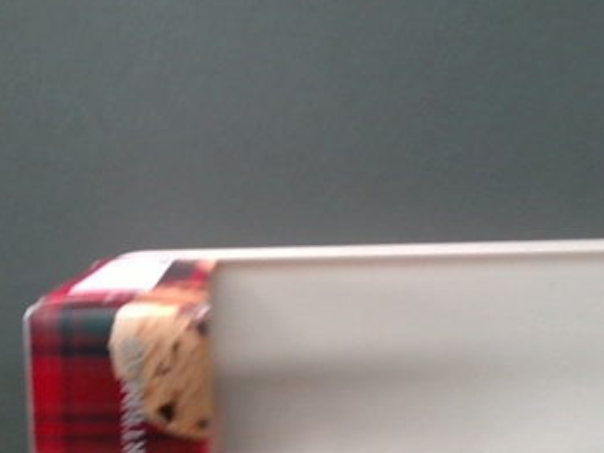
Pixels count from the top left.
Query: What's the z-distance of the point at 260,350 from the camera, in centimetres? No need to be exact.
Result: Estimated at 22 centimetres.
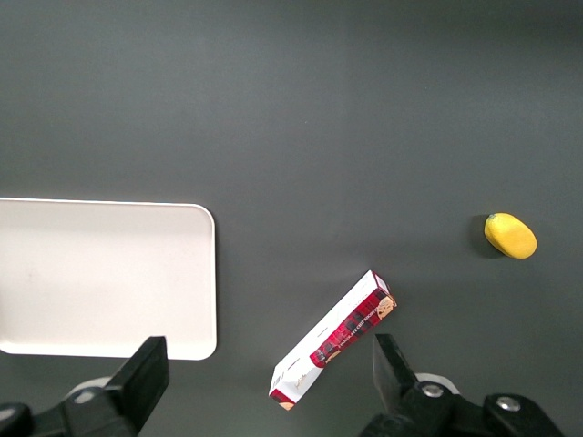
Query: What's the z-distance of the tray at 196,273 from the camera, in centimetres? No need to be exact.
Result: Estimated at 56 centimetres.
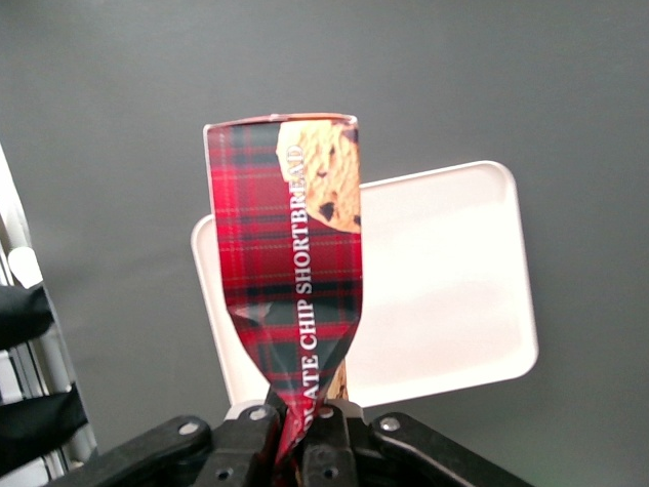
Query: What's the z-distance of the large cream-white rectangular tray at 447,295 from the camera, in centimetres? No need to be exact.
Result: Estimated at 47 centimetres.
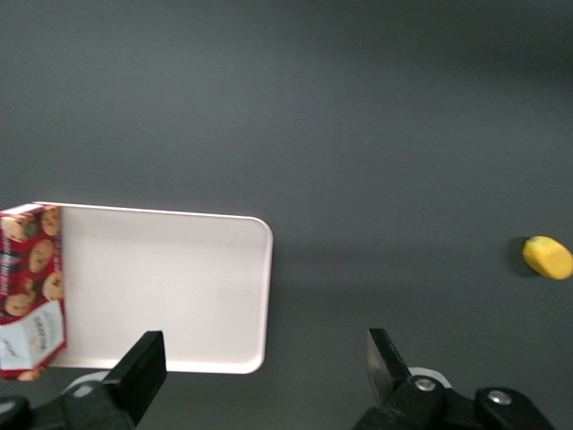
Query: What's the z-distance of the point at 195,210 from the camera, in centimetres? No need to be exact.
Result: Estimated at 53 centimetres.
